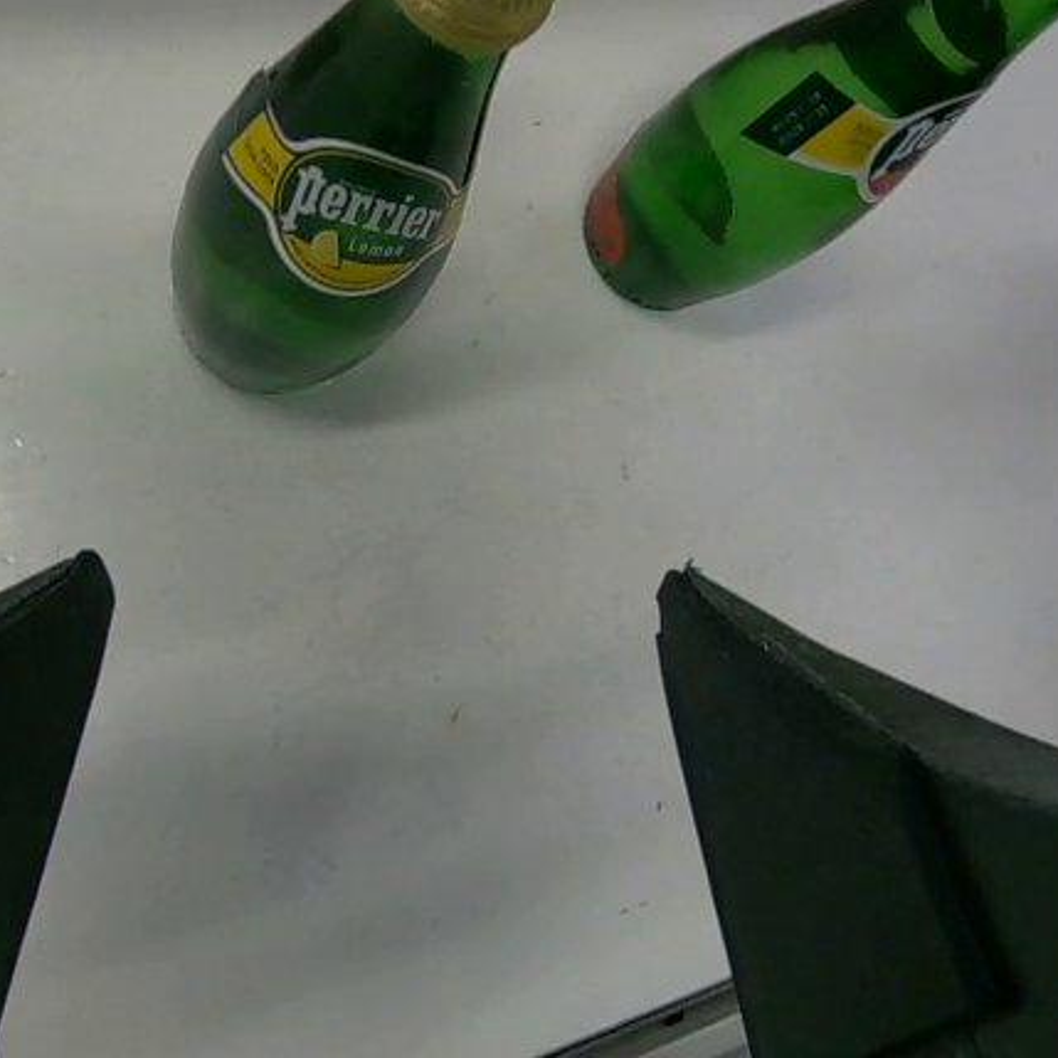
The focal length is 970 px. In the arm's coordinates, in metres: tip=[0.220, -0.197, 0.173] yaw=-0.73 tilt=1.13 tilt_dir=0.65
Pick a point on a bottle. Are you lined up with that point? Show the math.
Bottle: at (802, 131)
Going straight down, the gripper lands at: (210, 631)
Error right in the image ≈ 0.133 m
Error up in the image ≈ 0.133 m
Image right, in the arm's axes = (cos(yaw), sin(yaw)) = (cos(-0.73), sin(-0.73)) = (0.745, -0.667)
Image up, in the arm's axes = (-sin(yaw), cos(yaw)) = (0.667, 0.745)
Move = error right · image right + error up · image up = 0.133 · (0.745, -0.667) + 0.133 · (0.667, 0.745) = (0.188, 0.010) m
New position = tip + move = (0.220, -0.197) + (0.188, 0.010) = (0.408, -0.187) m
Length of the move = √(0.188² + 0.010²) = 0.188 m
Lined up (within 0.02 m)? 0.188 ≥ 0.02, so no
